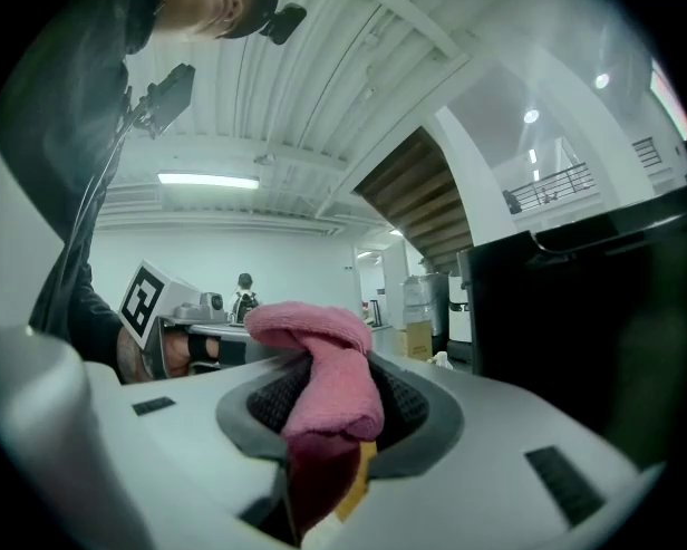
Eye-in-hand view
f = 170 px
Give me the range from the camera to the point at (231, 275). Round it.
248 cm

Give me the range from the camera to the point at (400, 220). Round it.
269 cm

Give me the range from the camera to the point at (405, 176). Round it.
203 cm

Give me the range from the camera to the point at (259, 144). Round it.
147 cm

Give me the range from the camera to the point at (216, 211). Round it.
234 cm

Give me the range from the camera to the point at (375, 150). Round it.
157 cm

